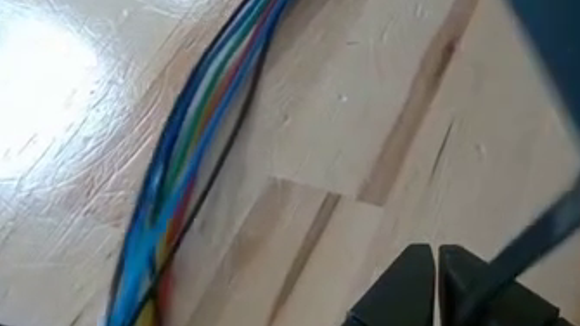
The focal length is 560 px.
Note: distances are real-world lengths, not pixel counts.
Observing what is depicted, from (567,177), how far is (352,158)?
0.07 m

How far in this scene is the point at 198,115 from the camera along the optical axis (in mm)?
221

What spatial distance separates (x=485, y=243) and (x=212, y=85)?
0.12 metres

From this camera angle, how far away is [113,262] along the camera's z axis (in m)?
0.20

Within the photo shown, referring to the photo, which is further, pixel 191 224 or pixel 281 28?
pixel 281 28

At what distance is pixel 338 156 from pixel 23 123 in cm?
14.4

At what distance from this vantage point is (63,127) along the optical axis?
24.5cm

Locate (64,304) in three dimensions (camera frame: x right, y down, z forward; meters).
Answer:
(-0.071, 0.046, 0.193)

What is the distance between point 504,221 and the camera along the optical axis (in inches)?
6.11

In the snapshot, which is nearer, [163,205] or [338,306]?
[338,306]

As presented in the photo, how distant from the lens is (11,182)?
0.776 ft

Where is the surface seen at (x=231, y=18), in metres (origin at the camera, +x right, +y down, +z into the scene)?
(-0.024, -0.062, 0.248)

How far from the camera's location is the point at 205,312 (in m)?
0.17

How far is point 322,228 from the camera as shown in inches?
6.90

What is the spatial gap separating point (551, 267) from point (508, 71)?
0.07 m

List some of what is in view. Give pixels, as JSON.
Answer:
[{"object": "thin black zip tie", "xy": [539, 233]}]

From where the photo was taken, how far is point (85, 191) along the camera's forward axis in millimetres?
219

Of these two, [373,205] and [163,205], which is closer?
[373,205]
